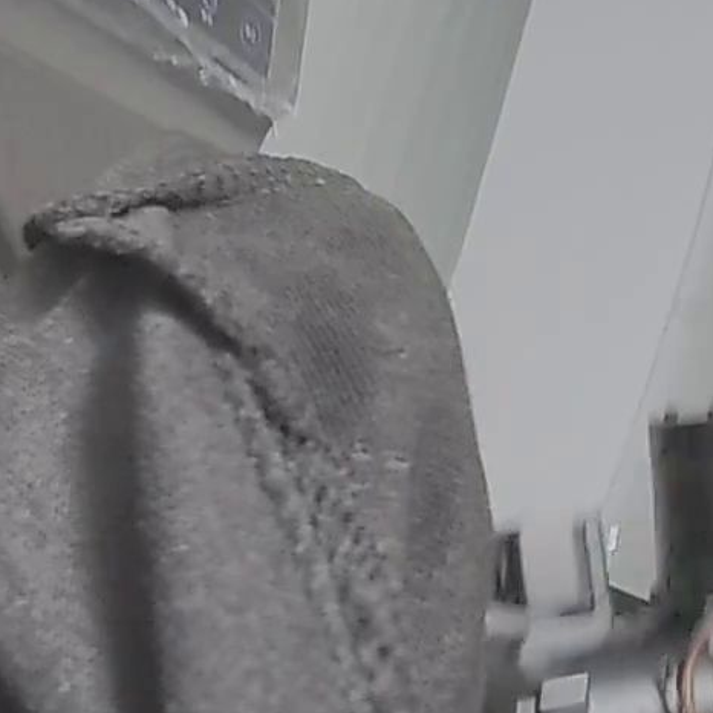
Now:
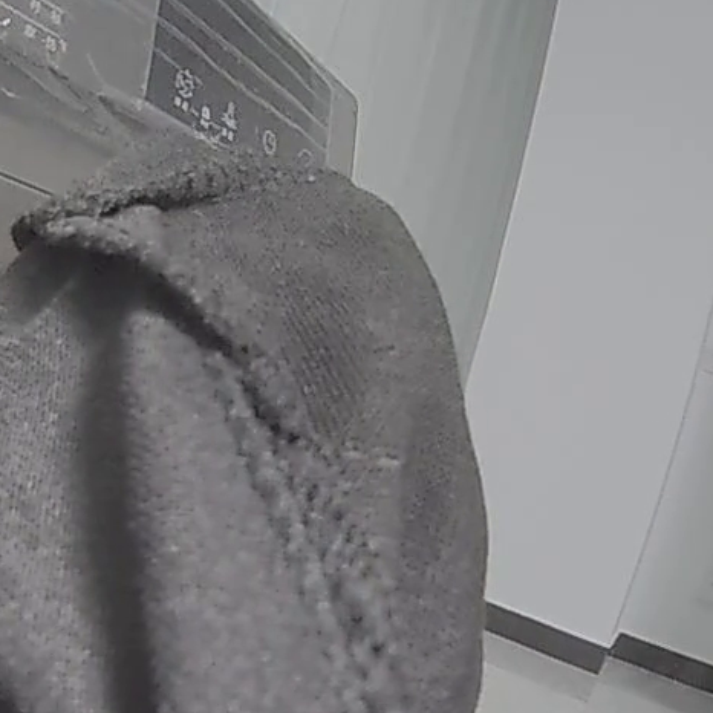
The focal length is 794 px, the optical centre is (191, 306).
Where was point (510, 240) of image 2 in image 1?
[489, 175]
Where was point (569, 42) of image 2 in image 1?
out of view
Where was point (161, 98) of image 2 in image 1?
out of view
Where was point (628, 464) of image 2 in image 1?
[598, 403]
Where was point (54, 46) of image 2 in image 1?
out of view
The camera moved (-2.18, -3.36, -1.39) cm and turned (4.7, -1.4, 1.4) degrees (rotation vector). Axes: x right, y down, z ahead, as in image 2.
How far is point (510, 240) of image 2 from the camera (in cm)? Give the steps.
Same point in image 1: (489, 175)
Lens distortion: too large to triangulate
Estimated depth ≈ 242.3 cm
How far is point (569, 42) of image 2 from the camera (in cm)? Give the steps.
Same point in image 1: out of view, so can't triangulate
Estimated depth ≈ 243.2 cm
